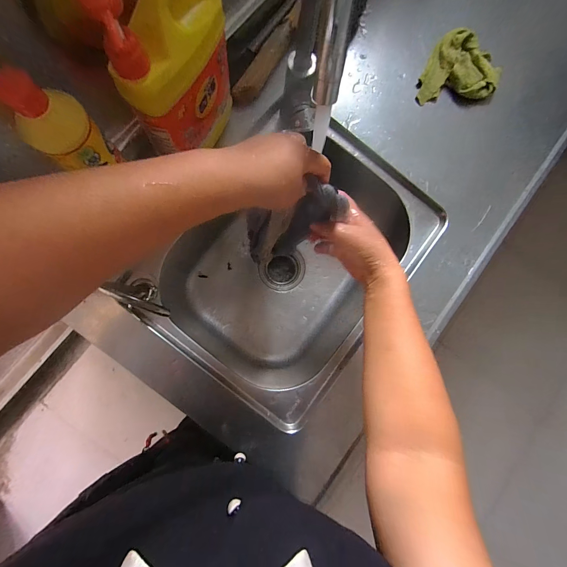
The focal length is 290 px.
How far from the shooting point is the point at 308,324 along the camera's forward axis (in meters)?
0.653

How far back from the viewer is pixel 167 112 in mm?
316

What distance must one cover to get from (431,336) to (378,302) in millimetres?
217

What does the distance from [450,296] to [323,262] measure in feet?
0.886

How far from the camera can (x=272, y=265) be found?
0.696 meters

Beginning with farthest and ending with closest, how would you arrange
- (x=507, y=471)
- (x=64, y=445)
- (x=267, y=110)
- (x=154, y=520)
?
(x=507, y=471) → (x=64, y=445) → (x=267, y=110) → (x=154, y=520)

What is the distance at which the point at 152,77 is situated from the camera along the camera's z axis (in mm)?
277

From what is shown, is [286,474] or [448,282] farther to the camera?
[448,282]

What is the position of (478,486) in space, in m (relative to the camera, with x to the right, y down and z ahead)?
(1.090, 1.134, 1.592)

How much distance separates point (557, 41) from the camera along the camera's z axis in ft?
2.016

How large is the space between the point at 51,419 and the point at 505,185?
1.591 meters

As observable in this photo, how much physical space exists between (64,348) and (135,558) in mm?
1208

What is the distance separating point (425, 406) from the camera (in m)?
0.283

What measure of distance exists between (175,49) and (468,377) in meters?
1.958

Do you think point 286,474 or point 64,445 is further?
point 64,445

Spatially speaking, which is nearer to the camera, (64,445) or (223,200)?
(223,200)

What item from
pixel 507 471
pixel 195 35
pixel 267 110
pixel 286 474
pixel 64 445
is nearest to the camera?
pixel 195 35

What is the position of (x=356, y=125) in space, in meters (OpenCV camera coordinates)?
(0.132, -0.284, 0.512)

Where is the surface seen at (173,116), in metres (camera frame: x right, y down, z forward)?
(-0.128, -0.194, 0.332)

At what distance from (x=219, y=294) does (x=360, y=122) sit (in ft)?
1.435

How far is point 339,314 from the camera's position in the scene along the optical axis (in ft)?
1.978

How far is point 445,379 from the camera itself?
67.09 inches

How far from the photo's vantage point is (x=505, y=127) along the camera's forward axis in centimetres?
55.8
